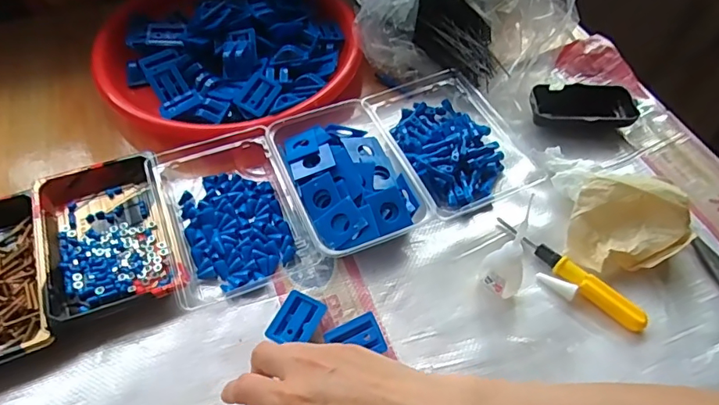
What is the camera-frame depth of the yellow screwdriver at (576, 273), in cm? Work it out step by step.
Edge pixels: (498, 217), (646, 327)
Actual size parallel to the image plane ≈ 15.9 cm
Size in pixels = √((646 - 498)² + (327 - 217)²) = 184 px
Focal length ≈ 500 px
Distance from the camera = focal length × actual size / size in pixels = 500 × 15.9 / 184 = 43.2 cm
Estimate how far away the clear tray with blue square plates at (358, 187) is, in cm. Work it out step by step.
Edge pixels: (310, 111), (384, 242)
Actual size parallel to the image plane ≈ 14.2 cm
Size in pixels = √((384 - 310)² + (242 - 111)²) = 150 px
Distance from the camera = focal length × actual size / size in pixels = 500 × 14.2 / 150 = 47.3 cm
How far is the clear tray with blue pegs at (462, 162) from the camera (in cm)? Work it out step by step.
Edge pixels: (409, 82), (492, 203)
Actual size parallel to the image plane ≈ 15.1 cm
Size in pixels = √((492 - 409)² + (203 - 82)²) = 147 px
Distance from the camera = focal length × actual size / size in pixels = 500 × 15.1 / 147 = 51.4 cm
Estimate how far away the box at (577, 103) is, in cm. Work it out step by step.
Edge pixels: (529, 103), (636, 105)
Actual size parallel to the image plane ≈ 11.6 cm
Size in pixels = √((636 - 529)² + (105 - 103)²) = 107 px
Distance from the camera = focal length × actual size / size in pixels = 500 × 11.6 / 107 = 54.2 cm
